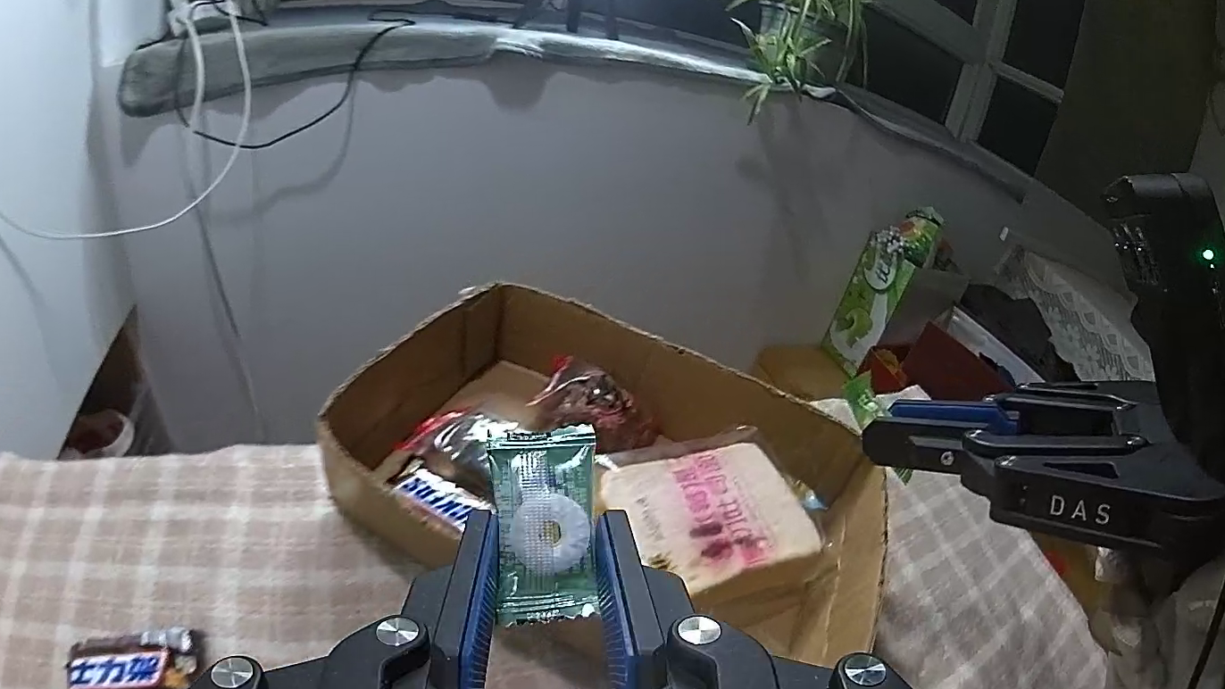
- how wide the dark green mint packet at <541, 523> is? I need it in centimetres. No need to be exact. Just the number.
= 2
- Let me know the length of the dark green mint packet at <541, 523>. I need it in centimetres. No need to be exact. Just the number.
= 4
- camera to the dark green mint packet at <541, 523> distance pls
I need it in centimetres. No need to be exact. Just the number.
= 12
